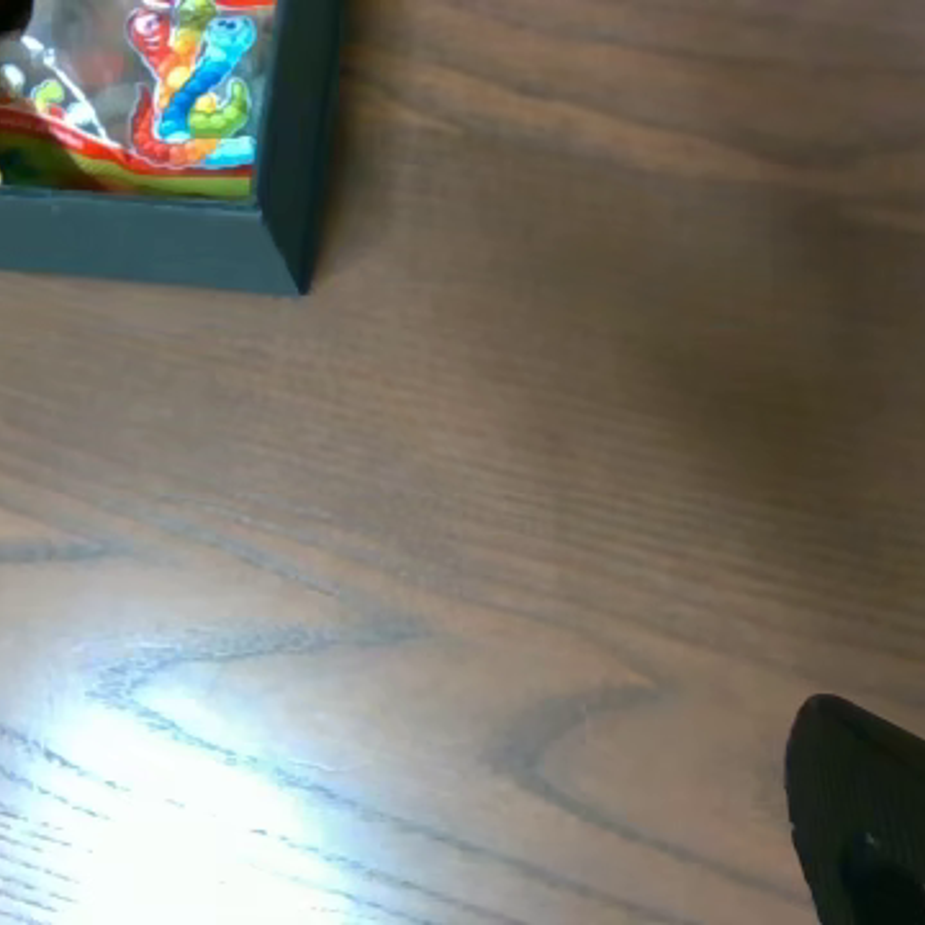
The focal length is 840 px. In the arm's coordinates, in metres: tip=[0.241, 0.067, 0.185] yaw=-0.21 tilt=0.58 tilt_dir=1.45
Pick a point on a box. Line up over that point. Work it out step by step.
Box: pixel (188, 242)
Spot straight below the gripper: (408, 646)
Offset right in the picture ≈ -0.065 m
Offset up in the picture ≈ 0.124 m
Picture right, in the arm's axes = (cos(yaw), sin(yaw)) = (cos(-0.21), sin(-0.21)) = (0.978, -0.208)
Picture up, in the arm's axes = (-sin(yaw), cos(yaw)) = (0.208, 0.978)
Move = offset right × picture right + offset up × picture up = -0.065 × (0.978, -0.208) + 0.124 × (0.208, 0.978) = (-0.038, 0.135) m
Goal = tip + move = (0.241, 0.067) + (-0.038, 0.135) = (0.203, 0.202) m
Distance to move = √((-0.038)² + 0.135²) = 0.140 m
Lined up to begin with (within 0.02 m)? 0.140 ≥ 0.02, so no
